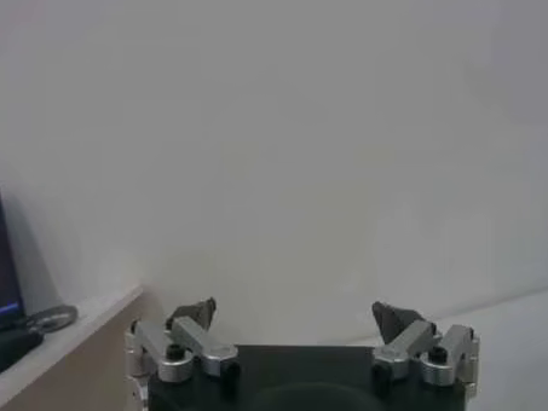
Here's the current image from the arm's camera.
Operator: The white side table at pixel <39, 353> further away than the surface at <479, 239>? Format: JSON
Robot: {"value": false}
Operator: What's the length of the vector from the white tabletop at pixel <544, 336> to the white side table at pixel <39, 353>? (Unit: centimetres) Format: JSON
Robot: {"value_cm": 63.5}
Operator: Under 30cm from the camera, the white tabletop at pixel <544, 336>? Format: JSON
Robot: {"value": false}
